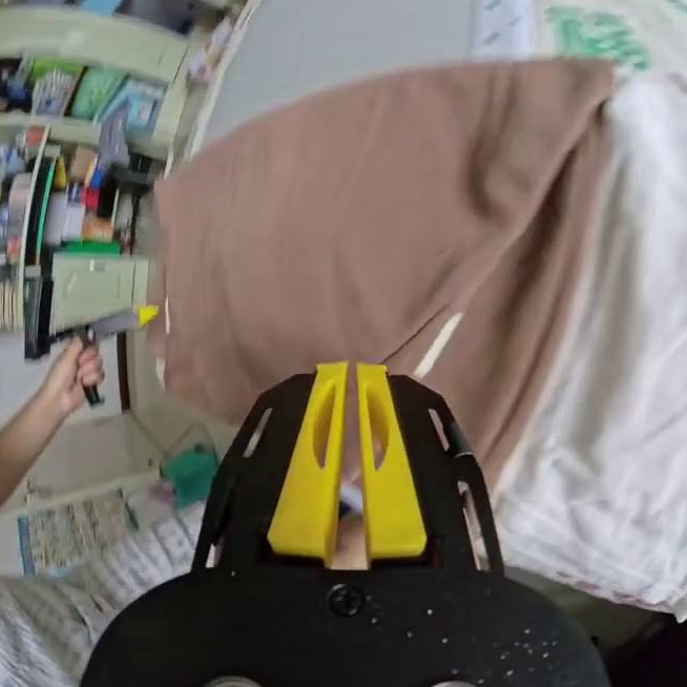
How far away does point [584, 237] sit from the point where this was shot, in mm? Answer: 183 millimetres
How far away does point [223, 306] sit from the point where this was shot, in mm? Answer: 421 millimetres
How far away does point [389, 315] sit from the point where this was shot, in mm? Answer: 292 millimetres
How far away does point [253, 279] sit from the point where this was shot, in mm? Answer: 381 millimetres
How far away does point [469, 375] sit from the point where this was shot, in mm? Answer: 249 millimetres
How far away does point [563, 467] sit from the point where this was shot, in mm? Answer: 203 millimetres
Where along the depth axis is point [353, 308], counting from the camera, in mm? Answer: 313 millimetres
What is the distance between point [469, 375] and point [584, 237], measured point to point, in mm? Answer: 158 millimetres
